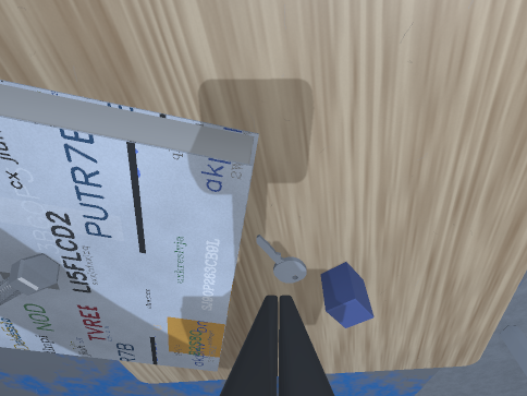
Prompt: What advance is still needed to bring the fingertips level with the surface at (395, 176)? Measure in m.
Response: Roughly 0.06m.

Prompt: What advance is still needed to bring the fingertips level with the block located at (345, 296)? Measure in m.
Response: Roughly 0.03m.

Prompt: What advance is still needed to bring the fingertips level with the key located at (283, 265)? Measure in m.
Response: Roughly 0.06m.

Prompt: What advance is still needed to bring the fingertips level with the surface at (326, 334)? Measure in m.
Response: Roughly 0.06m.

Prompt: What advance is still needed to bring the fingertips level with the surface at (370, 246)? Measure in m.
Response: Roughly 0.06m.

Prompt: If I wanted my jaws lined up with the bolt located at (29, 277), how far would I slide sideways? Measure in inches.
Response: It comes to 4in to the left.

